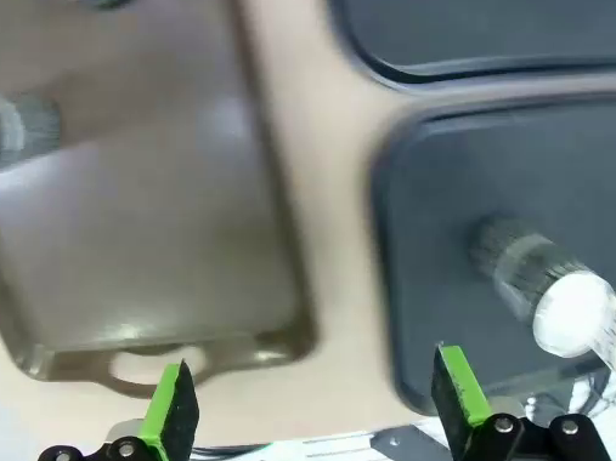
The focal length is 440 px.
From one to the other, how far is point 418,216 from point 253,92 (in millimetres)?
146

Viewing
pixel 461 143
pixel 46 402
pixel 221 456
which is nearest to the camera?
pixel 461 143

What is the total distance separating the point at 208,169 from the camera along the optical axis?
29.9 centimetres

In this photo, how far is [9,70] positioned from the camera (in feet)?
0.88

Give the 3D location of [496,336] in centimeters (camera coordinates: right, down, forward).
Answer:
(16.4, 9.2, 35.2)

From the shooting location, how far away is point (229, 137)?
29.2 cm

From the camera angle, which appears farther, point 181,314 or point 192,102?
point 181,314

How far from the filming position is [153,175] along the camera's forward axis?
11.80 inches

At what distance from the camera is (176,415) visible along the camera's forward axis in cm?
10.9

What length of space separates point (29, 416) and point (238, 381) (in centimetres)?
26.1

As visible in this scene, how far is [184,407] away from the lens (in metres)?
0.12

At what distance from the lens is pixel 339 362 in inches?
14.13

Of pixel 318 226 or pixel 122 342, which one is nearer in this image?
pixel 318 226

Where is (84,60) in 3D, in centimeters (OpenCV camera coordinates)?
(-15.8, -12.2, 26.9)

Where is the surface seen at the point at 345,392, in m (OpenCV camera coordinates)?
(0.034, 0.143, 0.371)

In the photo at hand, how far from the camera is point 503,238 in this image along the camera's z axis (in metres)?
0.28

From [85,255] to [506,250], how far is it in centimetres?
31.1

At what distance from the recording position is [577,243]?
0.33 meters

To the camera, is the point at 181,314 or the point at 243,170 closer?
the point at 243,170

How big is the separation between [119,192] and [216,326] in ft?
0.43

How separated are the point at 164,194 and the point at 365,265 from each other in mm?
157

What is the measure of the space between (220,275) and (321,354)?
10.8 centimetres

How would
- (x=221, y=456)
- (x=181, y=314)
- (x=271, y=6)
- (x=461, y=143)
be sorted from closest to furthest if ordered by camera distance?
(x=271, y=6) < (x=461, y=143) < (x=181, y=314) < (x=221, y=456)
